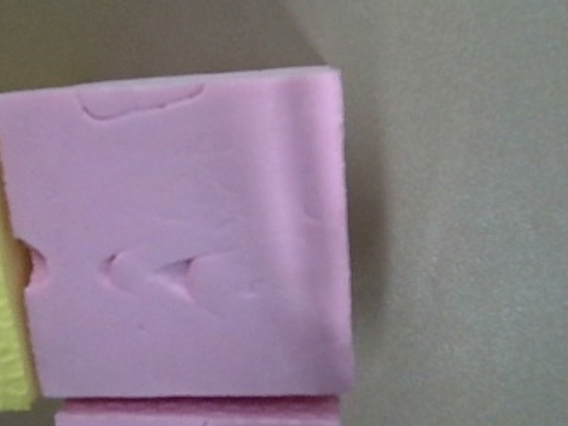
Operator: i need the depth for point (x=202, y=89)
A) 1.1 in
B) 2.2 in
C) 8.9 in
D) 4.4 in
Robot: D) 4.4 in
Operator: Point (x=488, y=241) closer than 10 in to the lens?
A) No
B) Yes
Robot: B) Yes
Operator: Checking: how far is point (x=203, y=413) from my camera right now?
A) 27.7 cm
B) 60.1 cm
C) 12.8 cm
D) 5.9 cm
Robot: C) 12.8 cm
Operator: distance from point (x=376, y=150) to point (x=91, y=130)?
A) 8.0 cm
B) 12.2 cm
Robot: A) 8.0 cm
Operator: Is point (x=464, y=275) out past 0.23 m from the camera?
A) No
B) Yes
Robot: A) No
